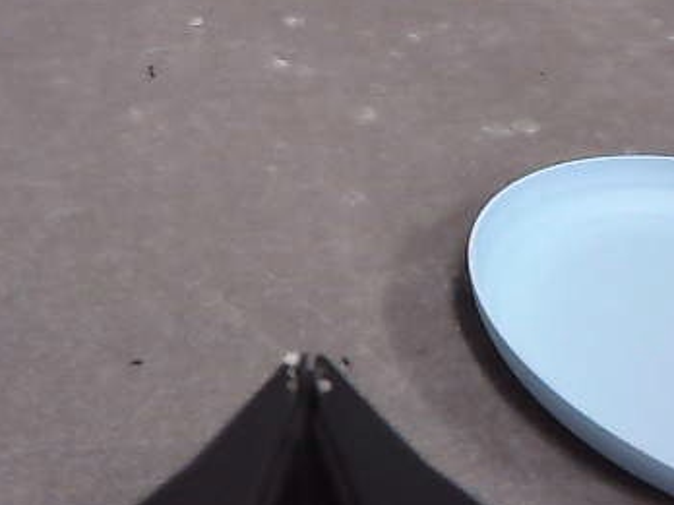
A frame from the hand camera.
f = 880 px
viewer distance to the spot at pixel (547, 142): 47 cm
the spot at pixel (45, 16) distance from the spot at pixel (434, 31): 26 cm
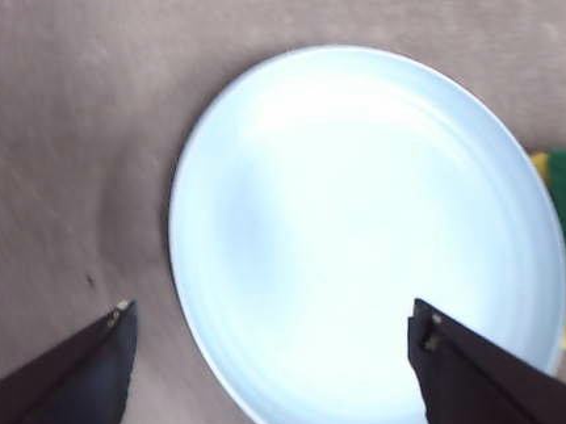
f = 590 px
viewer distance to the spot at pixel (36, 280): 26 cm
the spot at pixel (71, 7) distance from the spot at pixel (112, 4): 2 cm
